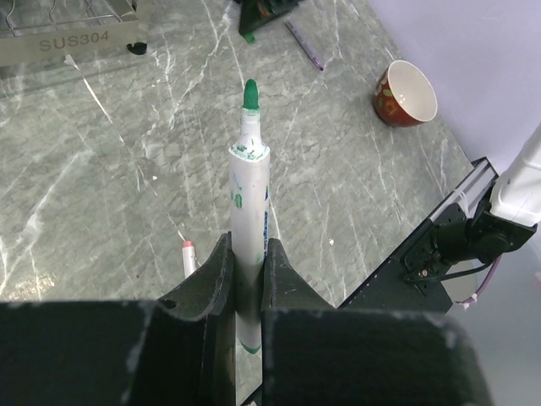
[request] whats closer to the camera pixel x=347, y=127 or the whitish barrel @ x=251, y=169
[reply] the whitish barrel @ x=251, y=169
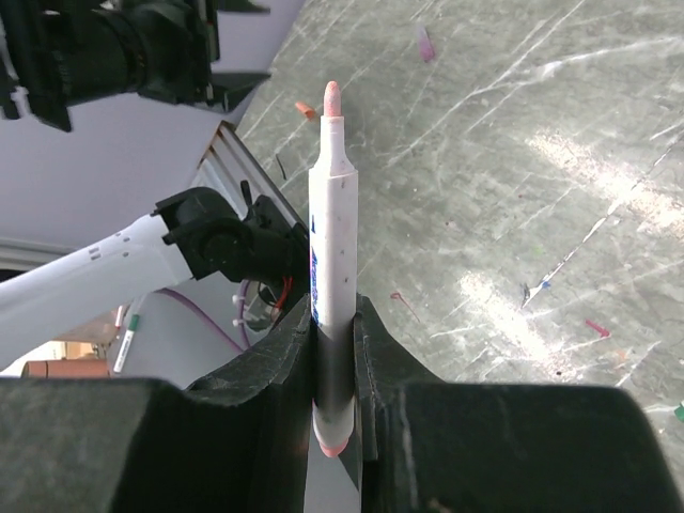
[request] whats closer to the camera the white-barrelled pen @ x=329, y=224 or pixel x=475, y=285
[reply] the white-barrelled pen @ x=329, y=224
